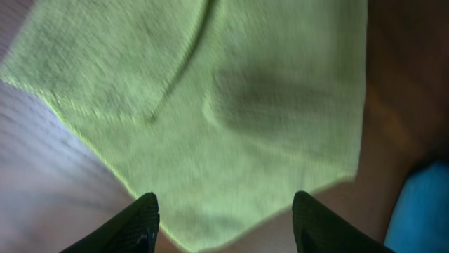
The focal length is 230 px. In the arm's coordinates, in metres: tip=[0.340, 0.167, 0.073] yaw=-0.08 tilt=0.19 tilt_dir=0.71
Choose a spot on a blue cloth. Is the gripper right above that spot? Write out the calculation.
Blue cloth: pixel (418, 228)
Spot straight below the gripper: (207, 139)
Gap right in the image ~ 0.182 m
Gap up in the image ~ -0.083 m
Image right, in the arm's axes = (cos(yaw), sin(yaw)) = (cos(-0.08), sin(-0.08)) = (0.997, -0.080)
Image up, in the arm's axes = (-sin(yaw), cos(yaw)) = (0.080, 0.997)
Move = gap right * image right + gap up * image up = 0.182 * (0.997, -0.080) + (-0.083) * (0.080, 0.997) = (0.175, -0.097) m
New position = tip + move = (0.340, 0.167) + (0.175, -0.097) = (0.515, 0.070) m
Length of the move = sqrt(0.175**2 + (-0.097)**2) = 0.200 m
Lined up (within 0.02 m)? 0.200 >= 0.02, so no
